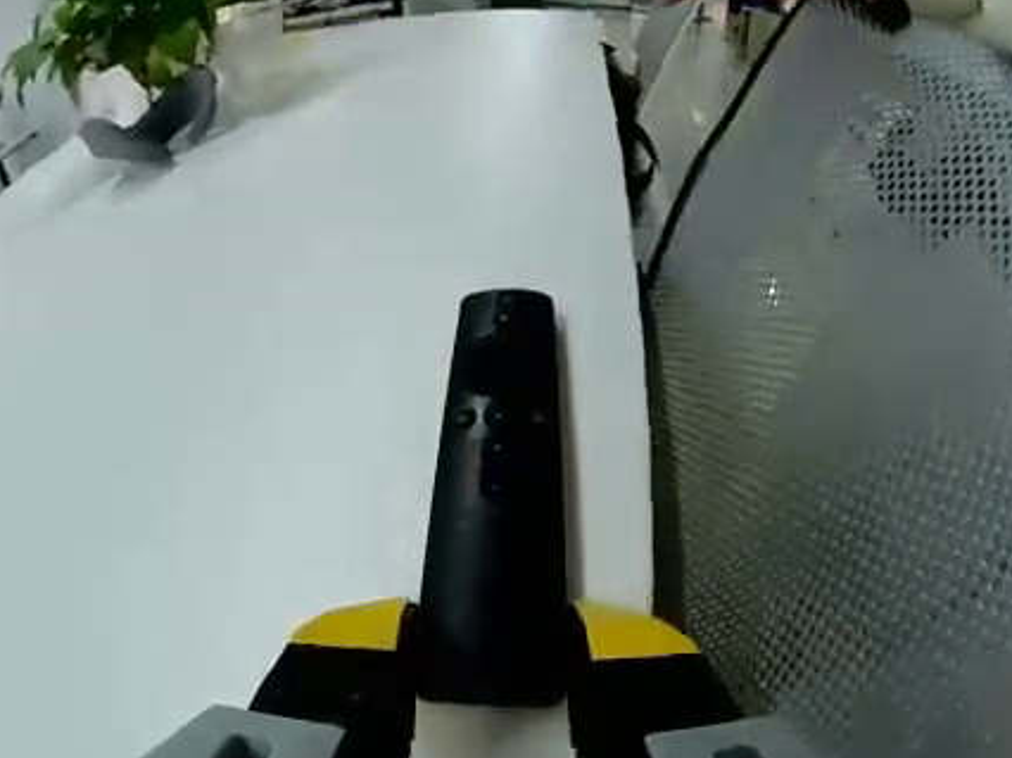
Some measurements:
Query: What's the minimum gripper opening that fits around the black remote, in inches?
Result: 1.4
Query: Which is farther out, the black remote or the potted plant?
Result: potted plant
